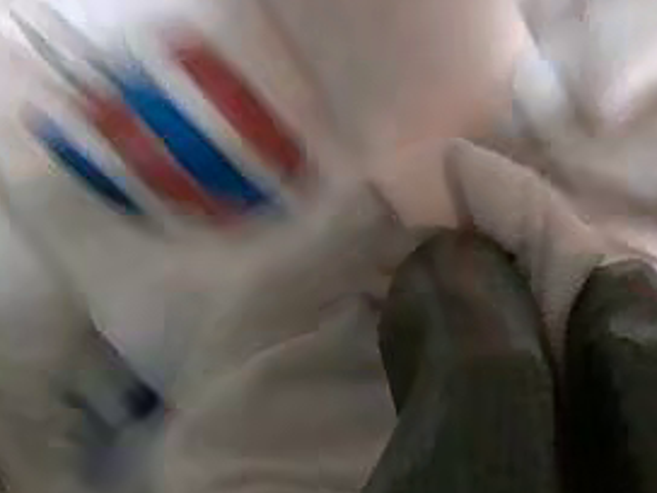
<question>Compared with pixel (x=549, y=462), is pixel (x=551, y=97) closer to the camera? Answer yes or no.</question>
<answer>no</answer>
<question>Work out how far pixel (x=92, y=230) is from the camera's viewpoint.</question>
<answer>0.158 metres</answer>
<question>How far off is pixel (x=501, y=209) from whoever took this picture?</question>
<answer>0.095 metres</answer>
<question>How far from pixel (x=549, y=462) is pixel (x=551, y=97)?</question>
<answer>0.075 metres</answer>
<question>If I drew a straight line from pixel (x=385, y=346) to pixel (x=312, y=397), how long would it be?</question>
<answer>0.026 metres</answer>
